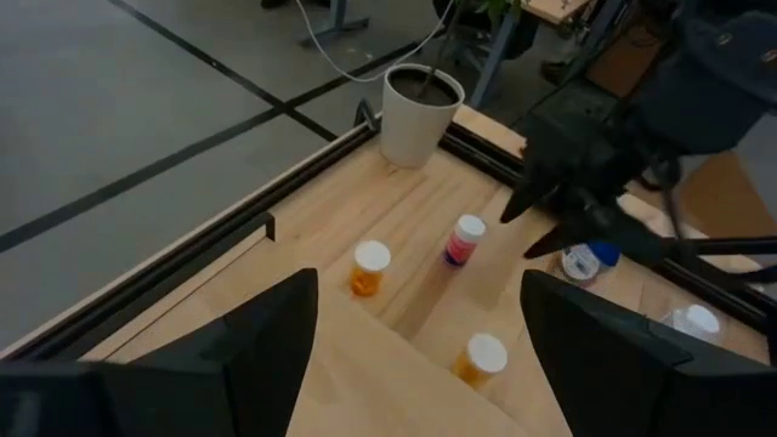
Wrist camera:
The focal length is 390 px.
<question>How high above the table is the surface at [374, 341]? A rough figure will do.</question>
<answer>It's 14 cm up.</answer>
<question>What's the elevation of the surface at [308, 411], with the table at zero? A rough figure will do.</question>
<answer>Its height is 14 cm.</answer>
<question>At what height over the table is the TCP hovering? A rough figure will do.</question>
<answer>The tips are 35 cm up.</answer>
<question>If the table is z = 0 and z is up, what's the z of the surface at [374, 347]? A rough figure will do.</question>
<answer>It's 14 cm up.</answer>
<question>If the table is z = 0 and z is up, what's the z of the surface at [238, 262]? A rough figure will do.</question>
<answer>Its height is 14 cm.</answer>
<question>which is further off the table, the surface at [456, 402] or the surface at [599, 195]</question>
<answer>It's the surface at [599, 195].</answer>
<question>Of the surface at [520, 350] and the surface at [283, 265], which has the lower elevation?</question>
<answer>The surface at [520, 350] is lower.</answer>
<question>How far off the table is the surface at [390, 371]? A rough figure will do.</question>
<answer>It's 14 cm up.</answer>
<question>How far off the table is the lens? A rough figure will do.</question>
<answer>It's 44 cm up.</answer>
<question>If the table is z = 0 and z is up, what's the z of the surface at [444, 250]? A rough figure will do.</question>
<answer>It's 0 cm up.</answer>
